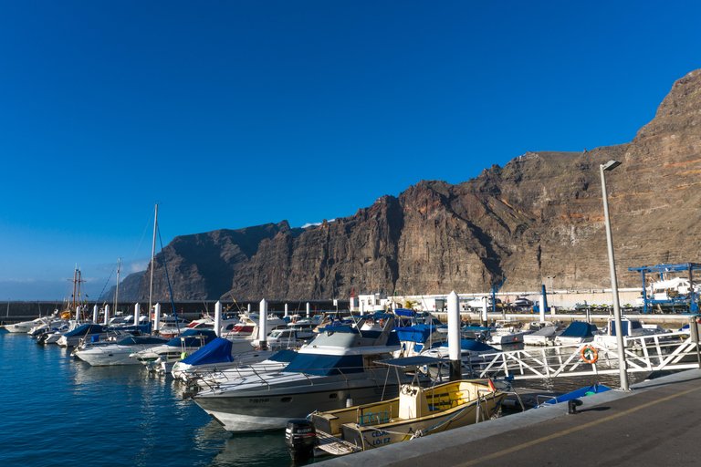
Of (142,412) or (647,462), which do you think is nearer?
(647,462)

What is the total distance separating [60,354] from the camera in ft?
158

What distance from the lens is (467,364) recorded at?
27.2 meters

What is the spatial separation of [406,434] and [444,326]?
1569 inches

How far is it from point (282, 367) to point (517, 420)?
48.7 ft

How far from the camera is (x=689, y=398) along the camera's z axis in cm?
1276

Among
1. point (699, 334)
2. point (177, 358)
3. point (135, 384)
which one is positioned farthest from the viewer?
point (177, 358)

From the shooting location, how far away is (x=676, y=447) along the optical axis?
877 cm

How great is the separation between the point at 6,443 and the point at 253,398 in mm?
9981

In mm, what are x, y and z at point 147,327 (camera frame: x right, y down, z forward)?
(-25607, 11911, 56969)

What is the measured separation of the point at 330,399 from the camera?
18734 millimetres

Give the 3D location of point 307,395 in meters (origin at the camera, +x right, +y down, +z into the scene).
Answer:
(-1.76, 6.56, 18.30)

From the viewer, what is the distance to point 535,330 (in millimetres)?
56000

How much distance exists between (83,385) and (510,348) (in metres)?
38.2

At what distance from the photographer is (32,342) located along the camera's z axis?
207 ft

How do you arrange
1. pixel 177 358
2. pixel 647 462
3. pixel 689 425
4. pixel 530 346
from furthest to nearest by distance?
pixel 530 346 > pixel 177 358 > pixel 689 425 > pixel 647 462

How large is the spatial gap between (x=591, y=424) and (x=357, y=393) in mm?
10680

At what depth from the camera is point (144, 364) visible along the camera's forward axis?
3803cm

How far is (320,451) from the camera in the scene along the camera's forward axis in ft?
45.7

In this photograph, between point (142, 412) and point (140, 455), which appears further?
point (142, 412)

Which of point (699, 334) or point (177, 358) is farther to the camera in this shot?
point (177, 358)

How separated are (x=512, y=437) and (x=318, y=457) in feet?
24.3

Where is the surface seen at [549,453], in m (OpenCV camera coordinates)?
(3.75, 4.14, 8.49)
